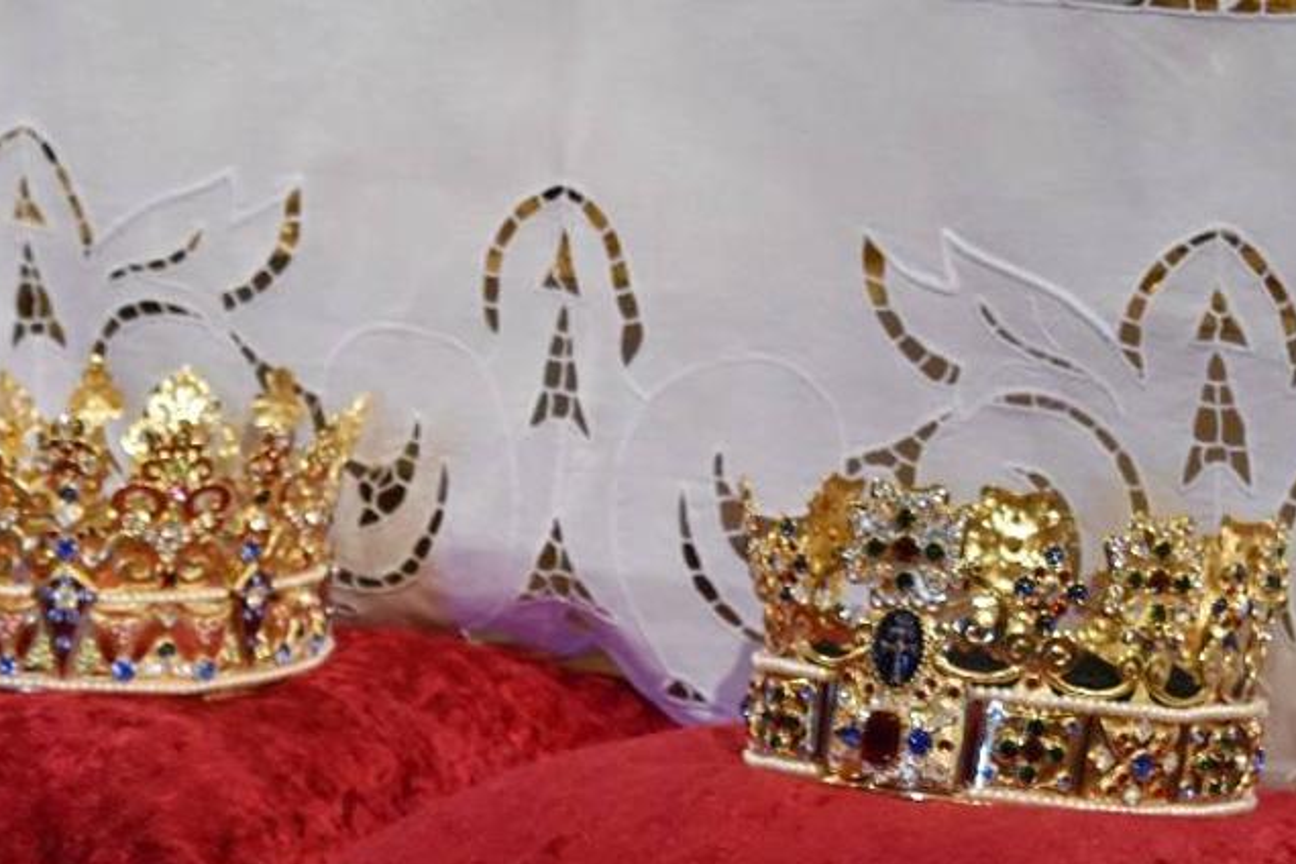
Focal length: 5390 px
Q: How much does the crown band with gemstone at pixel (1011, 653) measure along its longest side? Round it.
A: approx. 16 centimeters
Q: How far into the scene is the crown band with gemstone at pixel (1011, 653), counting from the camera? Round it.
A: approx. 170 centimeters
